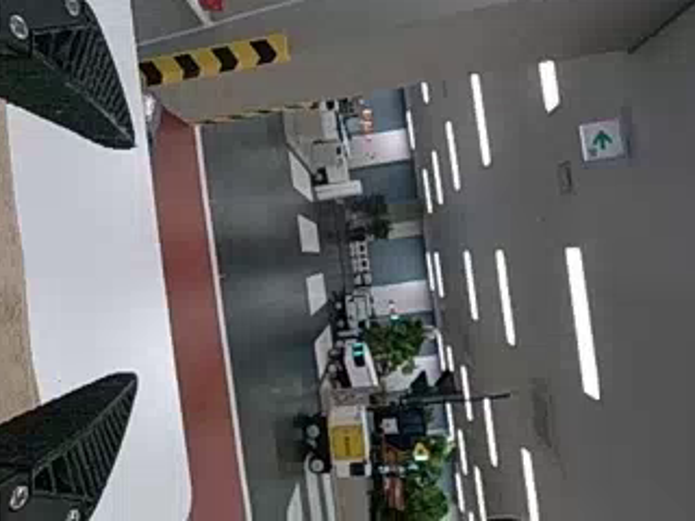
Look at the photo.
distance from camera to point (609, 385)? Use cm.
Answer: 368 cm
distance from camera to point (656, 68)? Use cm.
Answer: 260 cm
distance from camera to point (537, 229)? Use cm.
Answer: 487 cm
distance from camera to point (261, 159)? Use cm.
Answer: 522 cm
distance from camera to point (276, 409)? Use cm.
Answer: 435 cm
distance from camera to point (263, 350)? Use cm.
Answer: 421 cm
